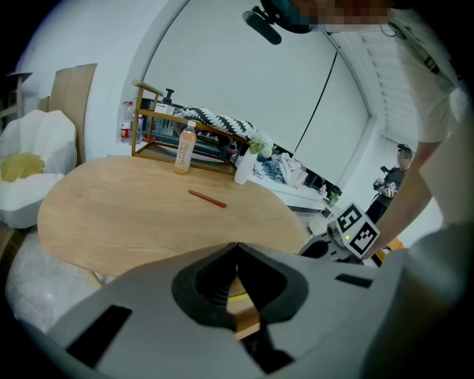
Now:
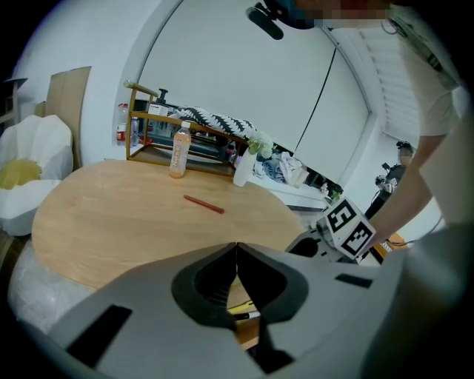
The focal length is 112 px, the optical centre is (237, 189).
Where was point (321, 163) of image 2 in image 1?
[319, 165]
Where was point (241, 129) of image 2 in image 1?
[243, 130]
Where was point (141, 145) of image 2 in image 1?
[145, 143]
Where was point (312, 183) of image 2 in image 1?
[311, 185]
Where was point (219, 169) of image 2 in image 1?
[221, 168]
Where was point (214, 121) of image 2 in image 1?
[218, 121]
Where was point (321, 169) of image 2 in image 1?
[320, 171]
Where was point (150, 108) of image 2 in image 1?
[157, 107]
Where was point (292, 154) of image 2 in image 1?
[291, 155]
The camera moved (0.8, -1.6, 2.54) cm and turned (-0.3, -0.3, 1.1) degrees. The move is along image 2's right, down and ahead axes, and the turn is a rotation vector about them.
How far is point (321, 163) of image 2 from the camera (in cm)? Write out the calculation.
Same point in image 1: (319, 165)
Lens distortion: too large to triangulate
Estimated depth ~ 158.7 cm
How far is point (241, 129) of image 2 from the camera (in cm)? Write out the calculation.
Same point in image 1: (243, 130)
Lens distortion: small
With the camera's turn undone = (243, 130) rotated by (0.3, 0.3, -1.1) degrees = (242, 129)
Parallax in x = 242 - 241 = 1 px, too small to triangulate
Estimated depth ~ 49.6 cm
